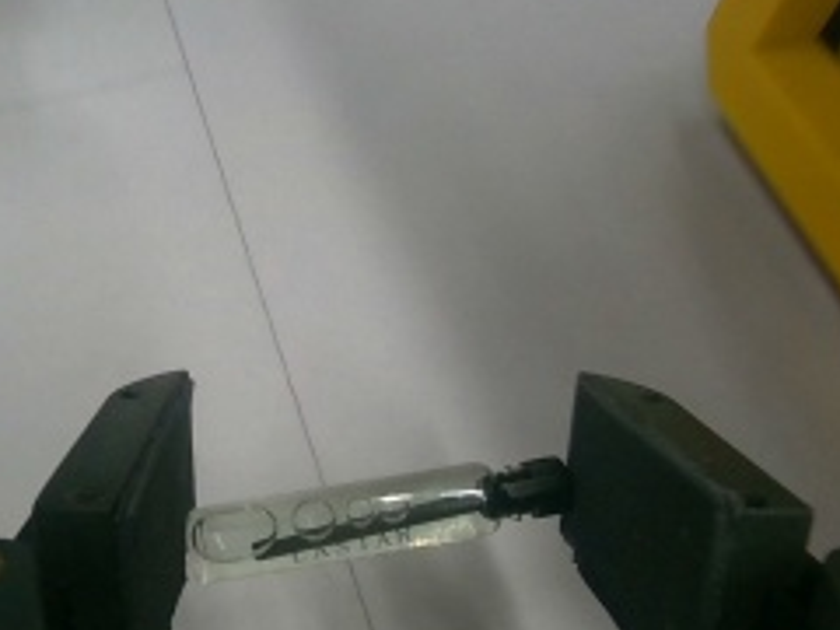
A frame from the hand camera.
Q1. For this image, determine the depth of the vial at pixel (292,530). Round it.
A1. ~3 in

